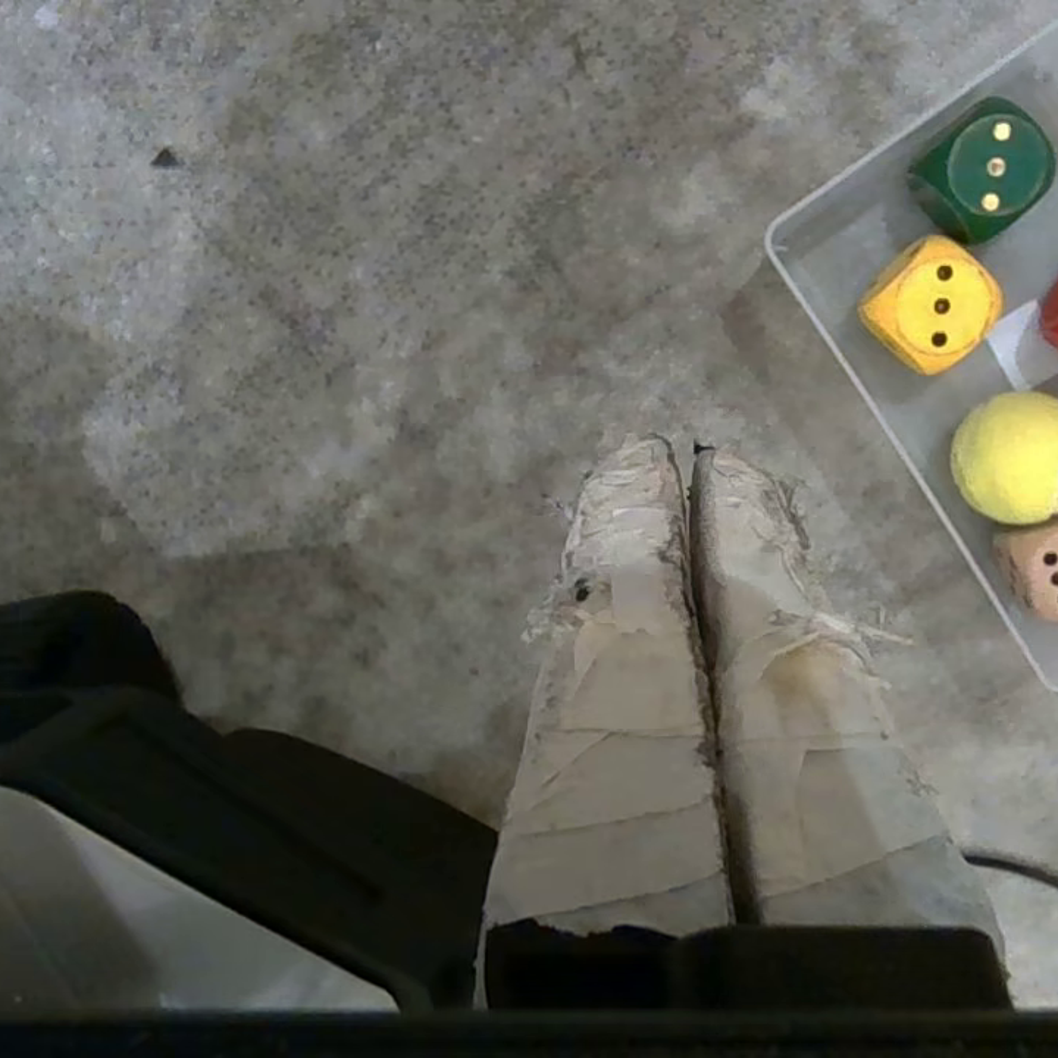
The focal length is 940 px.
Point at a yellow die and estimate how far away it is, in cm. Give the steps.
Location: (933, 299)
Edge pixels: (892, 349), (974, 260)
Size in the image = sqrt((974 - 892)^2 + (349 - 260)^2) = 121 px
True size: about 5.3 cm
Depth = focal length * true size / size in the image = 940 * 5.3 / 121 = 41.2 cm
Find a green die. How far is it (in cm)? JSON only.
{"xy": [986, 166], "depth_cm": 41.5}
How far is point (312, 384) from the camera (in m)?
0.506
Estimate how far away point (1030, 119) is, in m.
0.409
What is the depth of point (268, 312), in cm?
49.8
